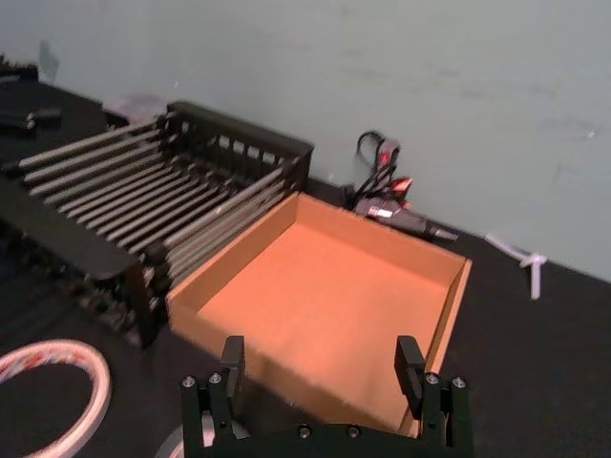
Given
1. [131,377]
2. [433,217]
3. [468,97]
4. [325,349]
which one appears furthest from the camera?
[433,217]

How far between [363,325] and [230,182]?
0.850ft

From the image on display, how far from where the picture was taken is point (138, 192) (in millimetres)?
447

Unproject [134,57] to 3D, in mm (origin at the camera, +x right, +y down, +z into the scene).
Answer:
(-293, -298, 628)

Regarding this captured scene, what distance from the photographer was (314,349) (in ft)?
1.018

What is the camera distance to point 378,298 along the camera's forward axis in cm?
36.6

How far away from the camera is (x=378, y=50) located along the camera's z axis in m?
0.425

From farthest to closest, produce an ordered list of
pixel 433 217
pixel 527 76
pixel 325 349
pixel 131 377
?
1. pixel 433 217
2. pixel 527 76
3. pixel 325 349
4. pixel 131 377

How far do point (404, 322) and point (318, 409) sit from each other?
4.97 inches

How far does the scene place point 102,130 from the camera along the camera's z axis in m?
0.613

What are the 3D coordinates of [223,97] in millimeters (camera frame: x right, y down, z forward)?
(-128, -209, 572)

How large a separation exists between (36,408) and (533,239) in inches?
19.74

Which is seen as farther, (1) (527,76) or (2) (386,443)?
(1) (527,76)

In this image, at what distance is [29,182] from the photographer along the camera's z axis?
366 millimetres

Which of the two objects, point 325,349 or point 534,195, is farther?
point 534,195

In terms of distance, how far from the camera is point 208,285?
33.0 centimetres

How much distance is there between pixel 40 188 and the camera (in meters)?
0.380

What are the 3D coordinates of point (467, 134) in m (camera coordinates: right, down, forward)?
(0.179, -0.113, 0.421)

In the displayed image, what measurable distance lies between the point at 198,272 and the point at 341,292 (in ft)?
0.453

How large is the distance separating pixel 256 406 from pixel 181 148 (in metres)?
0.377

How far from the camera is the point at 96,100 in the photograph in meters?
0.722

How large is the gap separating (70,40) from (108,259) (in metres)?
0.657

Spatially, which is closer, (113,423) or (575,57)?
(113,423)
